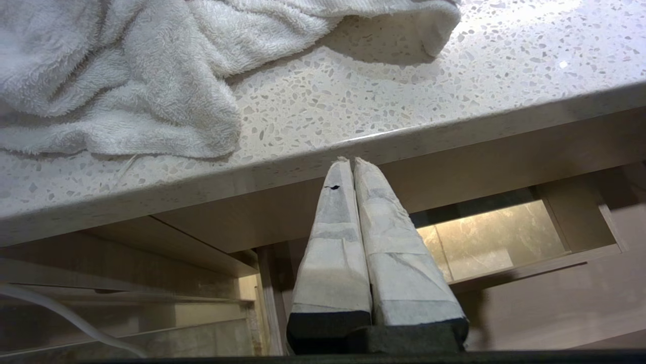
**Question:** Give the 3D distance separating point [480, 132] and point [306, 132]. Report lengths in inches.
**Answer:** Straight line: 3.9 in.

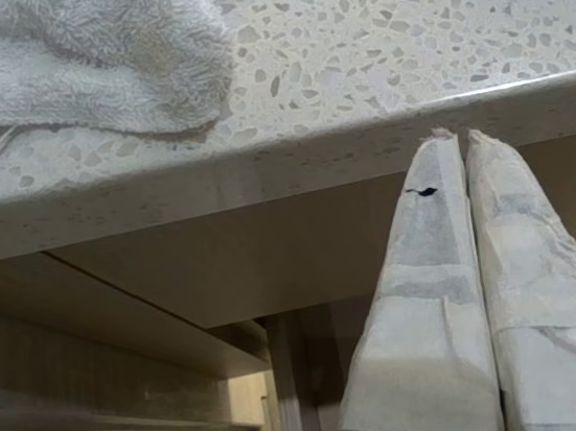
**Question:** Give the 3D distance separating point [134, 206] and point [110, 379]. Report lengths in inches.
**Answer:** Straight line: 12.6 in.

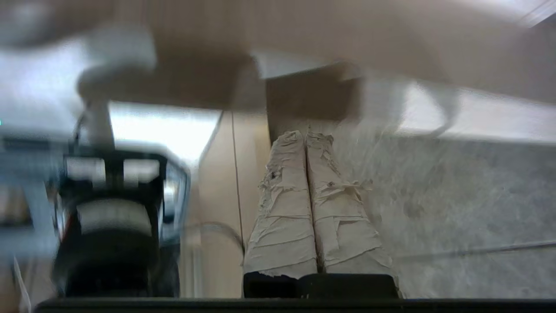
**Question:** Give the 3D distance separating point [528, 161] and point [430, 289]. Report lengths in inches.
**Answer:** Straight line: 8.4 in.

